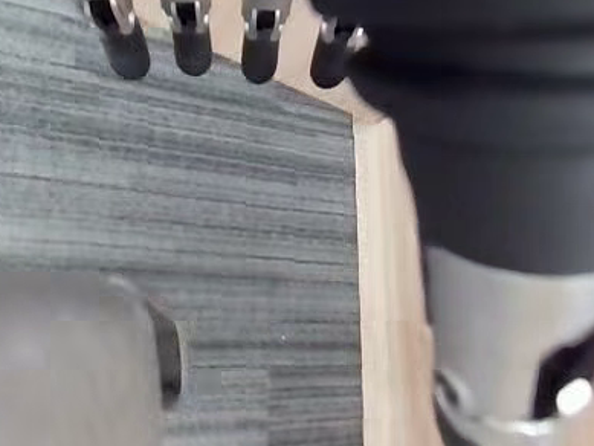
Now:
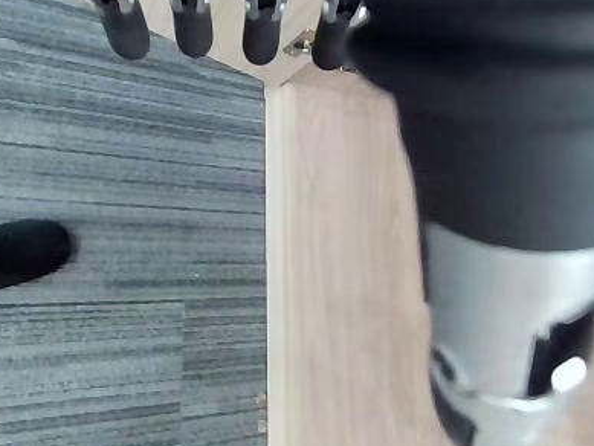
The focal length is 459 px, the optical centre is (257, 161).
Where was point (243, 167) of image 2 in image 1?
[332, 211]
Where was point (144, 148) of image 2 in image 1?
[225, 190]
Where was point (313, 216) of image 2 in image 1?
hidden
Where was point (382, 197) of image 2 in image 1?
hidden
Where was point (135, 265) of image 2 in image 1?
[215, 323]
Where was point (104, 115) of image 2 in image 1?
[184, 153]
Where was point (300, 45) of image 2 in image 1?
hidden
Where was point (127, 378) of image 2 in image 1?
out of view
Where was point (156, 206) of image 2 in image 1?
[238, 256]
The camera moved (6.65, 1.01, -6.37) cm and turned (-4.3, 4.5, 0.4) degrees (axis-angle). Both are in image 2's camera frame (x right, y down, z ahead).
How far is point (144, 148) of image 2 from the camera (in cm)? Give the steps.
Match in image 1: (225, 190)
Lens distortion: small
With the camera's turn undone = (225, 190) rotated by (4.3, -4.5, -0.4) degrees = (189, 156)
Disparity in x = 189 - 144 = 45 px
Pixels from centre = 189 - 257 = -68 px
Depth = (focal length * move right - pixels from centre * move ahead) / disparity = (459 * 6.65 - (-68) * (-6.37)) / 45 = (3052.35 - 433.16) / 45 = 2619.19 / 45 = 58.2 cm
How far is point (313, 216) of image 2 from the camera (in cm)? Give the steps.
Match in image 1: hidden, so can't triangulate
Depth by eye: about 57.6 cm
